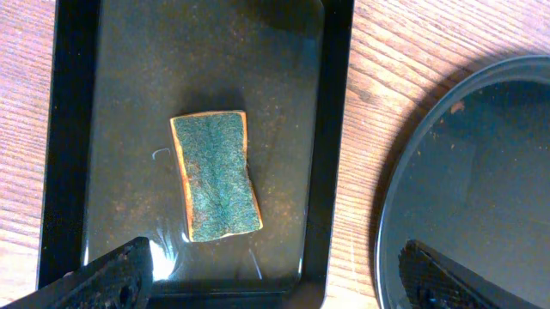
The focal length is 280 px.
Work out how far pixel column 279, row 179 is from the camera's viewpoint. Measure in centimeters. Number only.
23.7
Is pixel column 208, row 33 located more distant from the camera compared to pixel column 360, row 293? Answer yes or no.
no
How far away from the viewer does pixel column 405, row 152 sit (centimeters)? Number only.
24.6
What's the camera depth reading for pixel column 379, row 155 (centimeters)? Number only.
25.8
